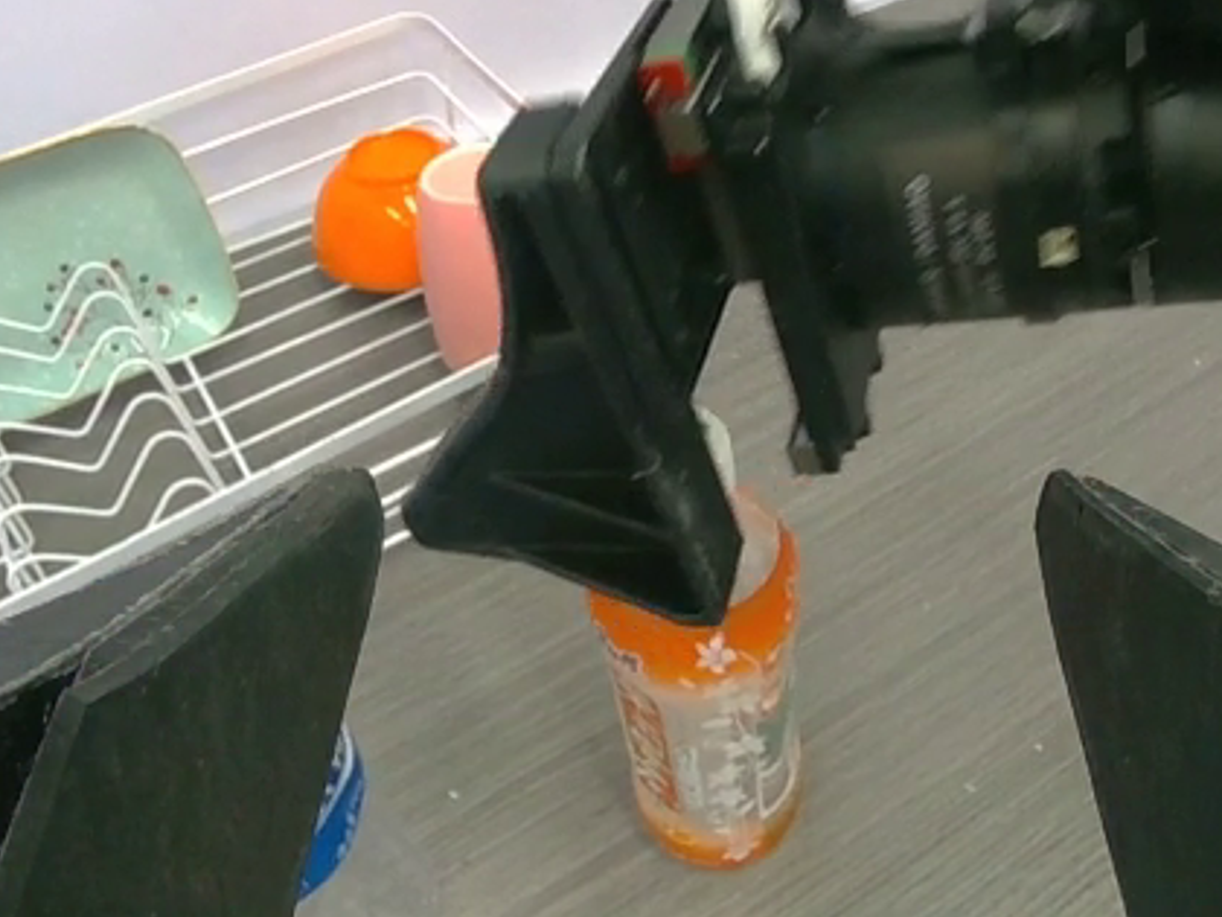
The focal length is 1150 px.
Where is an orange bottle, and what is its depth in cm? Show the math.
Pixel: (711, 700)
Edge pixels: (604, 640), (796, 637)
Apparent size = √((796 - 604)² + (640 - 637)²) = 192 px
Actual size ≈ 5.8 cm
Depth = focal length × actual size / apparent size = 1150 × 5.8 / 192 = 34.7 cm
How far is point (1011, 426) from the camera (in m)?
0.590
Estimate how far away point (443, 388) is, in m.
0.592
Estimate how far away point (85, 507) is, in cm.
56.2
